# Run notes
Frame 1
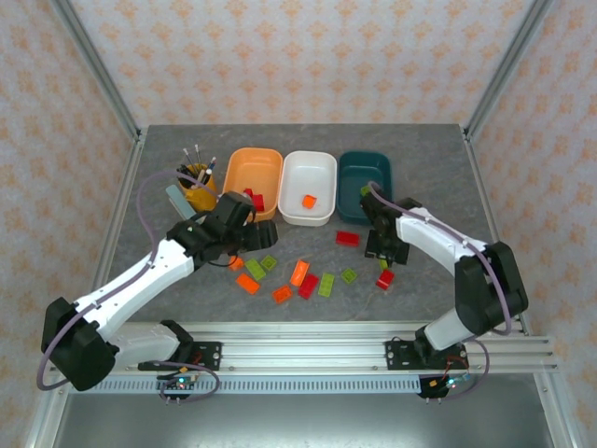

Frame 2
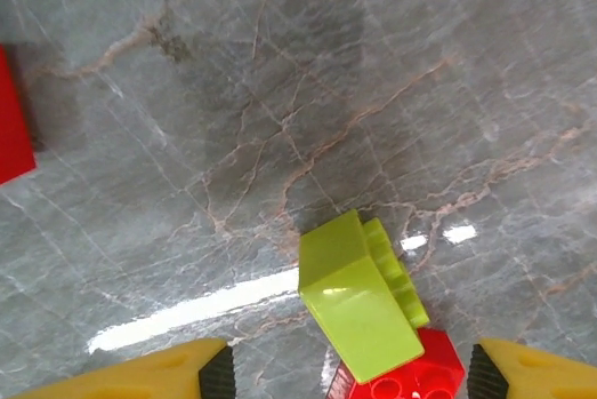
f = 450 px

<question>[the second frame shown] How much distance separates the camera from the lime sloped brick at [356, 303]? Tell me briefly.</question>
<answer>0.105 meters or so.</answer>
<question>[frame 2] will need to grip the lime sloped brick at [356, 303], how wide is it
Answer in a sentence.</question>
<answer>It's about 0.025 meters across.</answer>
